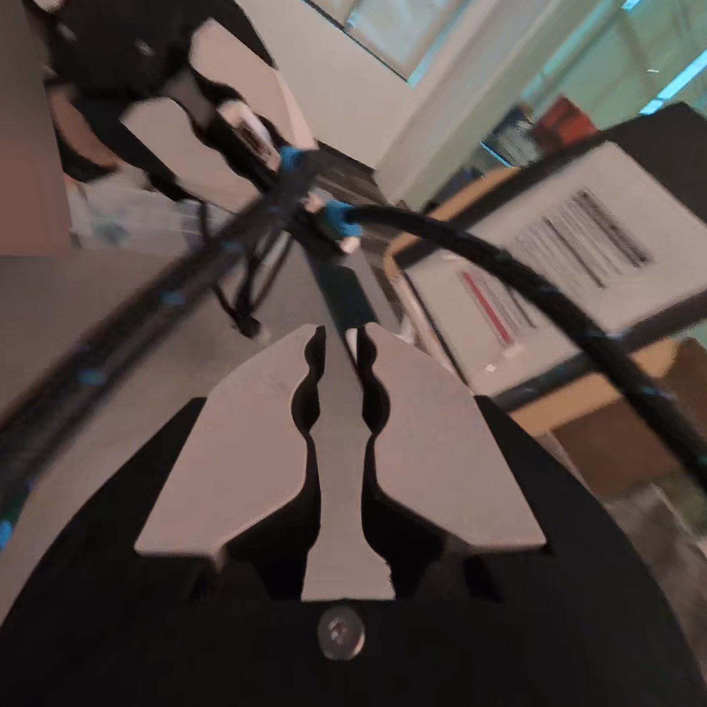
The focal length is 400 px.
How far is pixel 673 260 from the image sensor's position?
42.9cm

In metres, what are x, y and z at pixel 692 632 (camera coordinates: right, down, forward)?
(1.893, 1.562, 2.306)

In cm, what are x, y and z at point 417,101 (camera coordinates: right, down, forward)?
(52.4, -209.0, 335.3)

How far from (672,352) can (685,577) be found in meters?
3.247

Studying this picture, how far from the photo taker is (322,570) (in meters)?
0.407

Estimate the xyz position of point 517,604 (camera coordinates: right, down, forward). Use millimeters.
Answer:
(23, 35, 57)

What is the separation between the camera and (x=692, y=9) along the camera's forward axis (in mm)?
3696

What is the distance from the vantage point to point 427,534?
0.217 feet

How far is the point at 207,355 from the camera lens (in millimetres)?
474

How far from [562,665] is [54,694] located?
5.8 cm

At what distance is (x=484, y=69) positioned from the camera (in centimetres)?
299.0

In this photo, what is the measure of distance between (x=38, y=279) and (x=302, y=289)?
358 mm

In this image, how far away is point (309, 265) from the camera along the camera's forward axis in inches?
28.69

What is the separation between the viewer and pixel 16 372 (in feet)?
1.118

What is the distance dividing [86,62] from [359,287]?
0.613m

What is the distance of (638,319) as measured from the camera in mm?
433

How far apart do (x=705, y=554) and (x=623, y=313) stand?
387.1 centimetres
